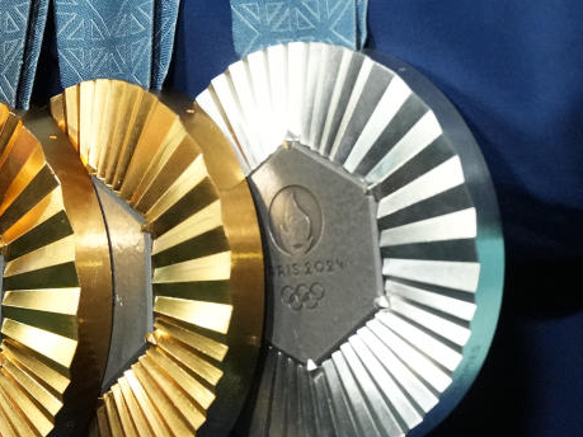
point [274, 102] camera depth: 47.7 centimeters
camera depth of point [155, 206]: 48.2 centimeters
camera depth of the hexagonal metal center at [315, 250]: 47.1 centimeters
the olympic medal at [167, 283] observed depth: 47.9 centimeters
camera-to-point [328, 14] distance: 48.0 centimeters
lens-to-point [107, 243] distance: 48.4 centimeters
